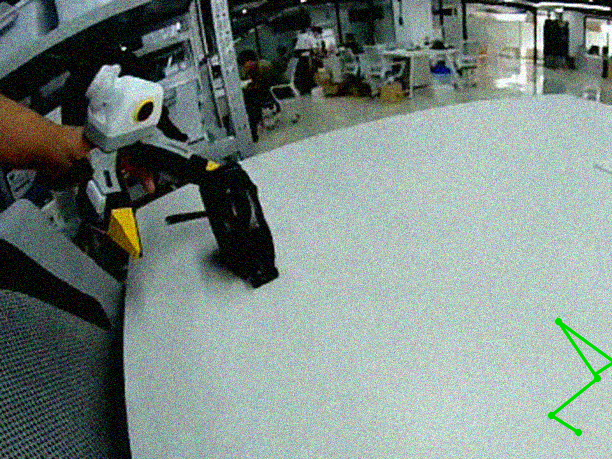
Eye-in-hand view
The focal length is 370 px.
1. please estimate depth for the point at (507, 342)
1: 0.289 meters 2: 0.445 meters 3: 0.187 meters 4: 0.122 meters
3
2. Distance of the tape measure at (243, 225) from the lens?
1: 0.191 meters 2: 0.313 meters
2
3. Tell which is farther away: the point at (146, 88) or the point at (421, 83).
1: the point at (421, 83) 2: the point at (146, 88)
1
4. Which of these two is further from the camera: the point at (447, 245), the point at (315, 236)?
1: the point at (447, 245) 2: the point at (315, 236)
2
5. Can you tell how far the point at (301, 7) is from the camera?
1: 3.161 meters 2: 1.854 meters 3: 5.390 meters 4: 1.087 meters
3
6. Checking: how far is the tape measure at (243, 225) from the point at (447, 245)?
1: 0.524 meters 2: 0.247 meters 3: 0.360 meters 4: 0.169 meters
4
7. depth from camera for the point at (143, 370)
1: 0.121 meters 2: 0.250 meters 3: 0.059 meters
2
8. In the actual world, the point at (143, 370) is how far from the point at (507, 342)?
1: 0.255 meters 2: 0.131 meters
1
